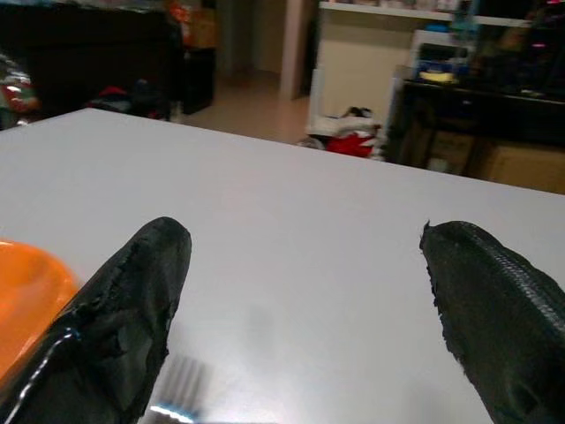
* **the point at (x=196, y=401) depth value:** 21.4 cm
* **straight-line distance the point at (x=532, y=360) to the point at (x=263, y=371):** 20.0 cm
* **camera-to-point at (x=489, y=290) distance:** 7.1 cm
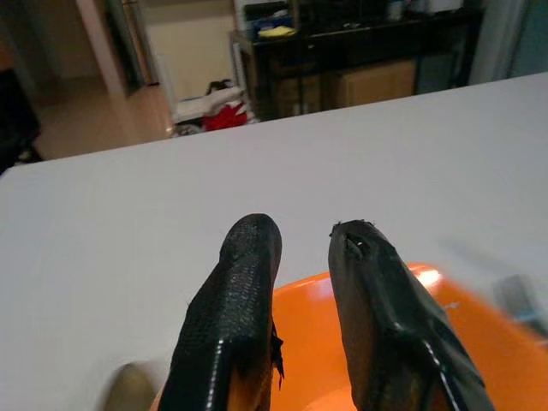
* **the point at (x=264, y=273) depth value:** 7.0 cm
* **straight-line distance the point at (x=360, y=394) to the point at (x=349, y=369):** 0.8 cm
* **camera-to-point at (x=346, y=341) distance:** 7.9 cm
